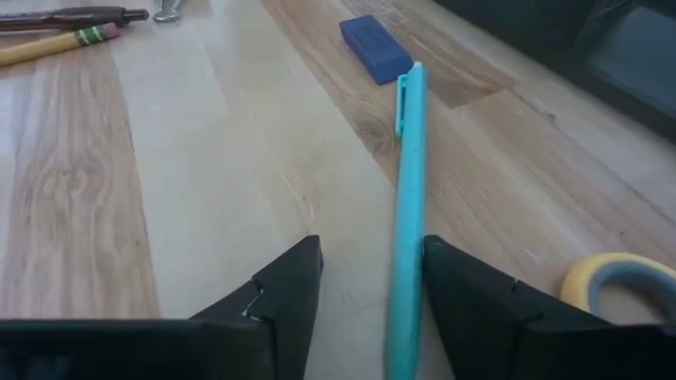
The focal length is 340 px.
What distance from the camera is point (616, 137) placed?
0.083m

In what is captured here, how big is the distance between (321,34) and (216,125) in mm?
46

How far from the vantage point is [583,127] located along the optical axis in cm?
8.5

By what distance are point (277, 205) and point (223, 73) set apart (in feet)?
0.156

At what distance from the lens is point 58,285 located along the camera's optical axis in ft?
0.230

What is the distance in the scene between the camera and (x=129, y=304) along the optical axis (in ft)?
0.221

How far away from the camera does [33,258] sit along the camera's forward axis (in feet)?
0.240

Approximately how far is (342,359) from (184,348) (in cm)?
4.1

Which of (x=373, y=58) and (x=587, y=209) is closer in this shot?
(x=587, y=209)

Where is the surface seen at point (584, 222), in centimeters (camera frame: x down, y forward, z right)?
(0.7, 7.2, 5.2)

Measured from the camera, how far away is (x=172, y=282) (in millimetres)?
69

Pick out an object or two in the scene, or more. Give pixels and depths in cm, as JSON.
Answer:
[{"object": "teal pen", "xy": [407, 201], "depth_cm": 7.1}]

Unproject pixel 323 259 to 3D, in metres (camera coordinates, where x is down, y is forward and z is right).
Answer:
(0.014, 0.071, -0.003)

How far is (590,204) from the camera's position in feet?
0.245

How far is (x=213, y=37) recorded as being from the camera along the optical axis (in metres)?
0.107

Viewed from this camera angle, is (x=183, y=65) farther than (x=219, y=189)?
Yes

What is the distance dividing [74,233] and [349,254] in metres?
0.062
